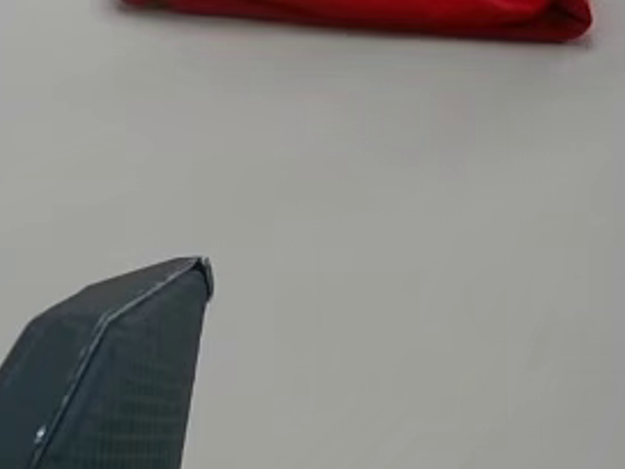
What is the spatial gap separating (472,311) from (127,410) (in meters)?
0.182

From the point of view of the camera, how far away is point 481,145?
0.326m

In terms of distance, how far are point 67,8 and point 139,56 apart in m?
0.073

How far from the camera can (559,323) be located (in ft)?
0.802

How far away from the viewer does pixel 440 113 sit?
1.141 ft

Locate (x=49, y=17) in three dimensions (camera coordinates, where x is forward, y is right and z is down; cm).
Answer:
(43.3, -12.1, -10.1)

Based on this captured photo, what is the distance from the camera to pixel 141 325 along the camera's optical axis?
8.3 cm

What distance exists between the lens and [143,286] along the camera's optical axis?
8.8 centimetres

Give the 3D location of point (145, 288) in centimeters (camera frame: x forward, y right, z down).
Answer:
(8.8, -1.5, 0.5)

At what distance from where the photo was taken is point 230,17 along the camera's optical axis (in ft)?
1.409

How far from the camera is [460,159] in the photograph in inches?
12.46

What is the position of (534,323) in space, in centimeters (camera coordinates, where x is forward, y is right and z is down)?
(24.5, 6.1, 2.4)

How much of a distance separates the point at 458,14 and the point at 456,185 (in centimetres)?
13.1

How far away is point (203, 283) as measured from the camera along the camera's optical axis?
3.98 inches

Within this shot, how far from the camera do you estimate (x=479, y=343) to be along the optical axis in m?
0.239
